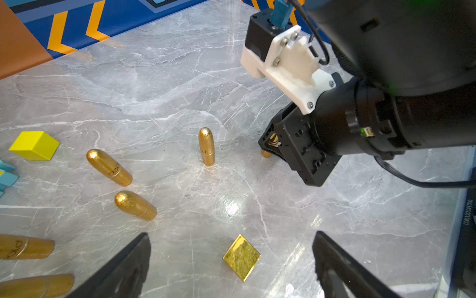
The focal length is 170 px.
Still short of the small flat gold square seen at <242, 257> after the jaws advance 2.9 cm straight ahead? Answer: Nope
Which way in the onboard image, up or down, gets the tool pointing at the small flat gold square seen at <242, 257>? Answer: Down
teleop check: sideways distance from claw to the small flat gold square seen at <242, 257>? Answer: Right 0.7 cm
